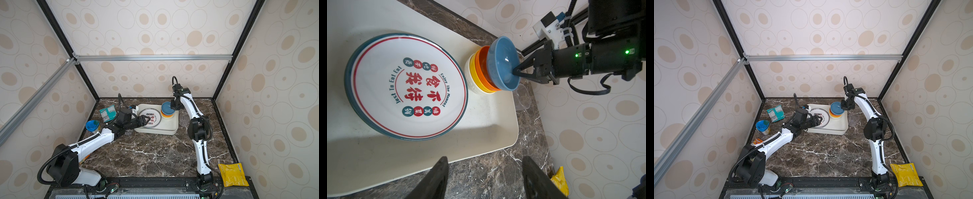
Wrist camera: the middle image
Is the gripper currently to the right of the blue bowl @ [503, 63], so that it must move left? No
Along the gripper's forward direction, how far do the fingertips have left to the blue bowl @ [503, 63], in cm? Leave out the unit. 24.7
